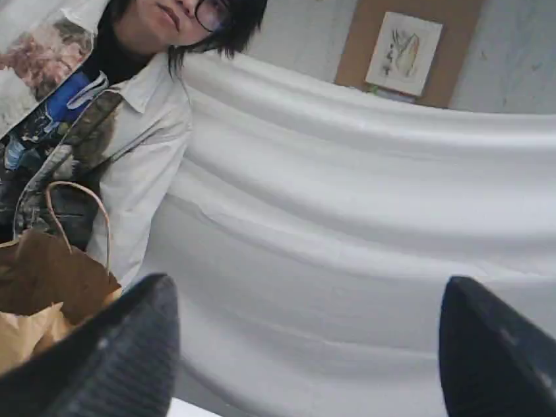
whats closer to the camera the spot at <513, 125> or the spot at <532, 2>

spot at <513, 125>

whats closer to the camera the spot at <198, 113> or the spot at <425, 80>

spot at <198, 113>

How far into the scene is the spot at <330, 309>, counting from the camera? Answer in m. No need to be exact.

1.2

